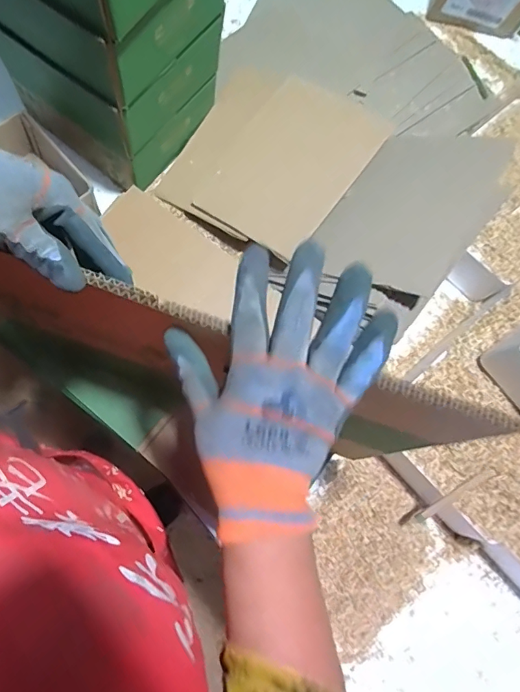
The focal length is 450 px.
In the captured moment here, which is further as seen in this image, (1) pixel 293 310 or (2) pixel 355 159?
(2) pixel 355 159

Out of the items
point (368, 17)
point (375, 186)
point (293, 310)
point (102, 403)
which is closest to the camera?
point (293, 310)

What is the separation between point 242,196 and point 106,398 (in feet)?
1.135

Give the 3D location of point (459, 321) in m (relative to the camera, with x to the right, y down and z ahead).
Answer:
(0.263, -0.036, 0.696)

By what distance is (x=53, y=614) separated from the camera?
0.608ft

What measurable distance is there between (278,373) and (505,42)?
0.848 m

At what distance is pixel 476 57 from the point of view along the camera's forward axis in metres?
0.809

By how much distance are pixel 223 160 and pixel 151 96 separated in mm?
161

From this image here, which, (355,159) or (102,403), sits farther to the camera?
(355,159)

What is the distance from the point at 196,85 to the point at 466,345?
48.6 centimetres

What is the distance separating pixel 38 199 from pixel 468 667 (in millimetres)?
693

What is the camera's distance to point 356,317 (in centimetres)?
28.3

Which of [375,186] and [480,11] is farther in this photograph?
[480,11]

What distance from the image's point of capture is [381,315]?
0.943 ft

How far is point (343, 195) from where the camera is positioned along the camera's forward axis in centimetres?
63.8

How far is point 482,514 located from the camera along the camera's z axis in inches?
22.46

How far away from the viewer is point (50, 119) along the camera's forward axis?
613 millimetres

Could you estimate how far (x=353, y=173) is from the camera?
0.635m

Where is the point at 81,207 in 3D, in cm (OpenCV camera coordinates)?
(-12.9, -9.9, 29.3)

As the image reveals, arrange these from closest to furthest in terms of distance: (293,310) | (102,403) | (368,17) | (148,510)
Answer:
(293,310) < (148,510) < (102,403) < (368,17)

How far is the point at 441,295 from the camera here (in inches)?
27.73

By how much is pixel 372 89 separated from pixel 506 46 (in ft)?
0.862

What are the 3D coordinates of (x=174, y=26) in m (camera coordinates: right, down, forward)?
(-0.099, -0.350, 0.470)
